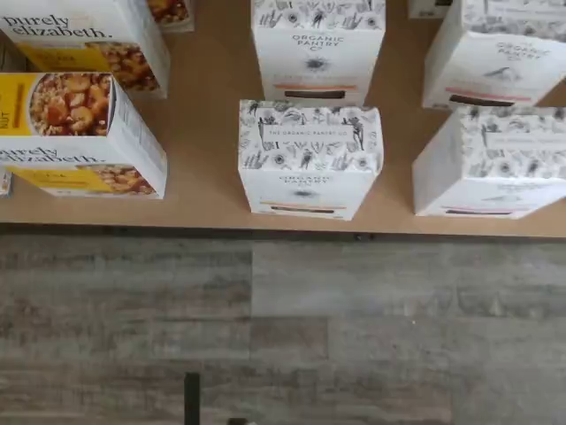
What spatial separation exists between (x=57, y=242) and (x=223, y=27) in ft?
1.153

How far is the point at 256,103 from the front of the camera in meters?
0.463

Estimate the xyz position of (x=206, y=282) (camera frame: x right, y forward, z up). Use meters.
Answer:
(-0.109, 0.689, -0.077)

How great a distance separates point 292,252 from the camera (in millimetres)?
697

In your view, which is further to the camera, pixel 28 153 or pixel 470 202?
pixel 470 202

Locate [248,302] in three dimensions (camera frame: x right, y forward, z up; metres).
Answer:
(-0.053, 0.683, -0.102)

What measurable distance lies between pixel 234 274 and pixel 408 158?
263 mm

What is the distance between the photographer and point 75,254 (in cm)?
69.7

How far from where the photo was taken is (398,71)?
26.36 inches

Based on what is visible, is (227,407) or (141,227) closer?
(227,407)

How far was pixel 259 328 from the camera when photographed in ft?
2.215

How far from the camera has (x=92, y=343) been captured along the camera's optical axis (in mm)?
673

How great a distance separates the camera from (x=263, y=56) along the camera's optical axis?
1.761ft

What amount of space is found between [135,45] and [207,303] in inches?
12.58

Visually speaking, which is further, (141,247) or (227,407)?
(141,247)

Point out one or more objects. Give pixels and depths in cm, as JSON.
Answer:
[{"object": "grey floor", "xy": [283, 328], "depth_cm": 67.5}]

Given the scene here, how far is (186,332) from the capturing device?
0.675 metres

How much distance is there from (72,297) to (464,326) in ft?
1.638
